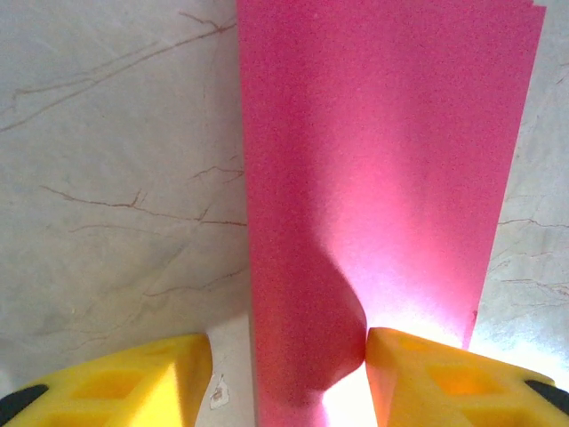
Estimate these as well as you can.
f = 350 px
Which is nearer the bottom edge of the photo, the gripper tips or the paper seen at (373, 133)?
the gripper tips
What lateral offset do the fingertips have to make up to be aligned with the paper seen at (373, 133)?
right by 21 millimetres
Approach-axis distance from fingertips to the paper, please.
about 13 millimetres
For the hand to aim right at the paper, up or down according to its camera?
up
